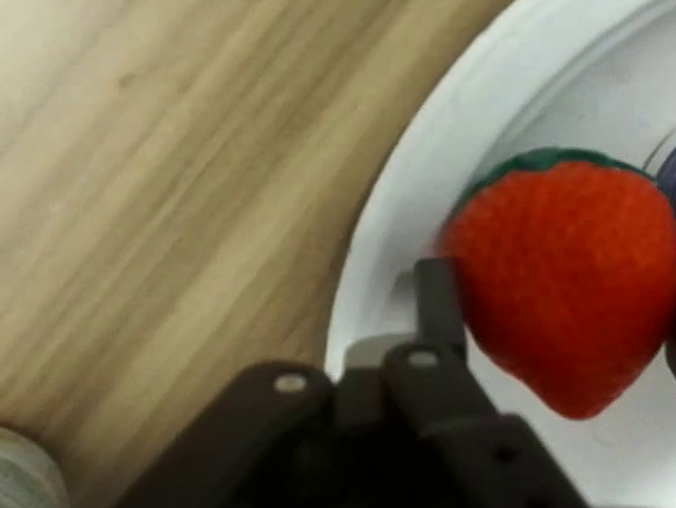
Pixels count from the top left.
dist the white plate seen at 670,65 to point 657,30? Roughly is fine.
1cm
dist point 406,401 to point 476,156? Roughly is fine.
7cm
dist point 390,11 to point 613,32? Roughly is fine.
5cm
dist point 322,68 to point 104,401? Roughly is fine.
9cm
